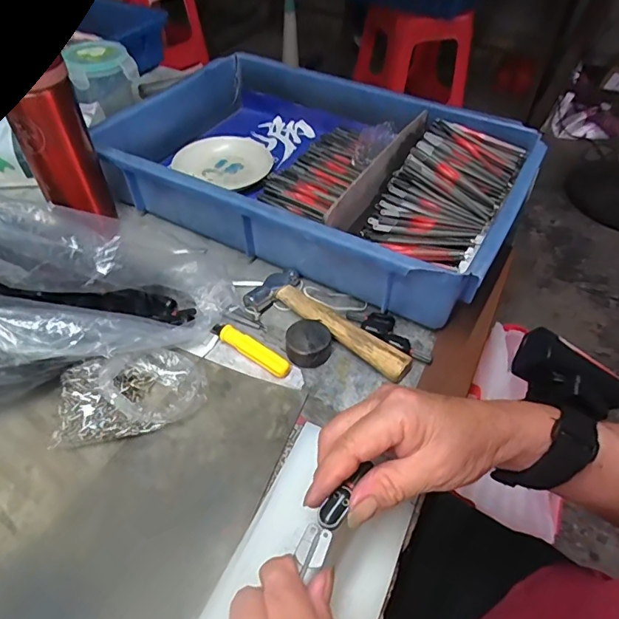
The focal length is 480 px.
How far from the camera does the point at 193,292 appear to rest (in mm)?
431

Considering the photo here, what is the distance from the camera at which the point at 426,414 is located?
0.841ft

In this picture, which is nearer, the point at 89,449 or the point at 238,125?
the point at 89,449

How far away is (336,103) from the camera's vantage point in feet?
2.098

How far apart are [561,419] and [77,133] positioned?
458 millimetres

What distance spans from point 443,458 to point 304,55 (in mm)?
2516

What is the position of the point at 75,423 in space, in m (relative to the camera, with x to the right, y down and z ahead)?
(-0.171, 0.084, 0.352)

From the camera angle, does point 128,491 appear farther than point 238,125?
No

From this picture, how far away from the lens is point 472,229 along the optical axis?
49.4cm

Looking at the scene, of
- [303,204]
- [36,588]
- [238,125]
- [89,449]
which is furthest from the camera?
[238,125]

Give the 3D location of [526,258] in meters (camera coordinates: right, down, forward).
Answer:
(0.698, -0.163, 1.544)

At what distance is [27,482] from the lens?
338 mm

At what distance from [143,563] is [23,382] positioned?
15.8 cm

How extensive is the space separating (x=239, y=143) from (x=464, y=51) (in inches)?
67.72

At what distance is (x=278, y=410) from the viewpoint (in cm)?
38.0

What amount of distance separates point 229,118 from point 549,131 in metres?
2.129

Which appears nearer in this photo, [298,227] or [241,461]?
[241,461]

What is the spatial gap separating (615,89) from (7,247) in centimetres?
262.1

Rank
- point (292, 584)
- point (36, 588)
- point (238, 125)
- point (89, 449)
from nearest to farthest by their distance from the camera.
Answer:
1. point (292, 584)
2. point (36, 588)
3. point (89, 449)
4. point (238, 125)

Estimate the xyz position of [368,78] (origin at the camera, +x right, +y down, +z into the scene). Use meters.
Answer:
(0.243, -0.957, 1.987)

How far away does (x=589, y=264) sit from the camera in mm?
1531

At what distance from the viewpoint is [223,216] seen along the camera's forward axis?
0.468 meters

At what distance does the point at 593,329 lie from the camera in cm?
133.1
